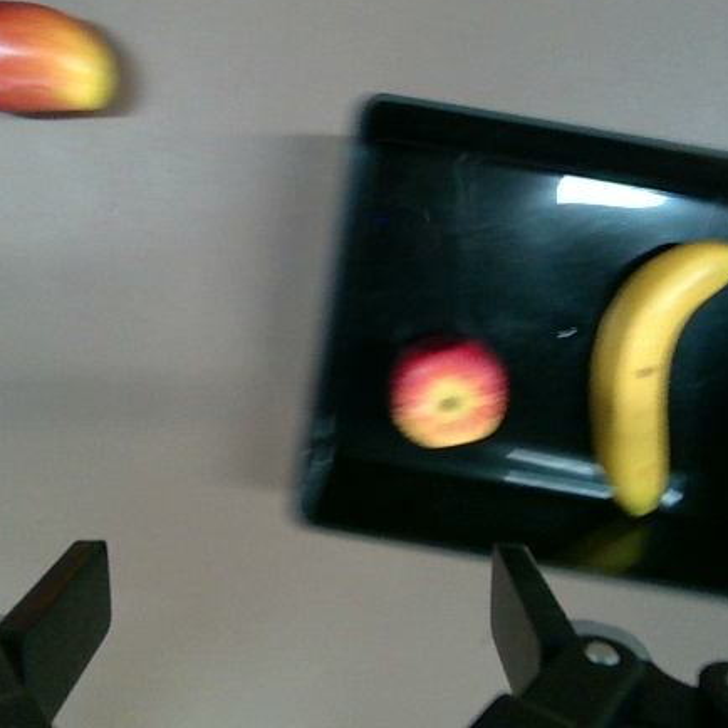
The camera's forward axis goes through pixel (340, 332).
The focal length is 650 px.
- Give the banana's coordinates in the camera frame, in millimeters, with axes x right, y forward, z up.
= (189, 405, 5)
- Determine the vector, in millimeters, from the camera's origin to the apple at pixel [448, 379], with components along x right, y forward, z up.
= (64, 388, -28)
